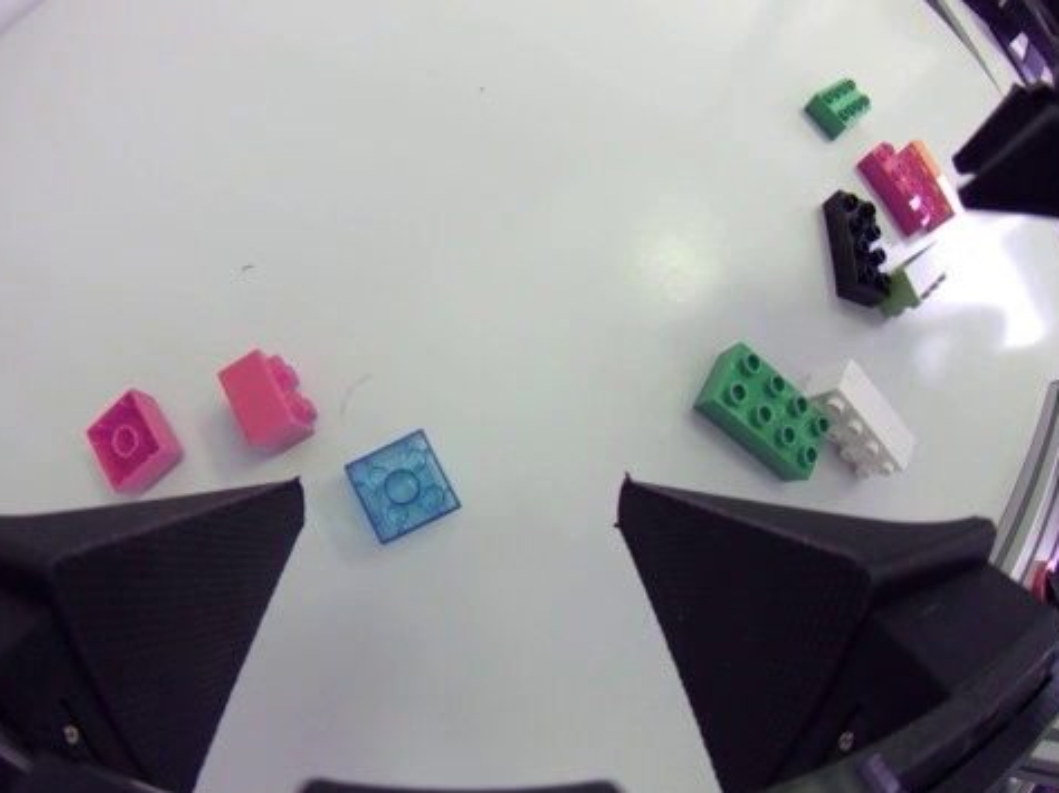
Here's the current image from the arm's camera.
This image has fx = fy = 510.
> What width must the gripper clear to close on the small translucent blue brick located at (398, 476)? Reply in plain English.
It measures about 31 mm.
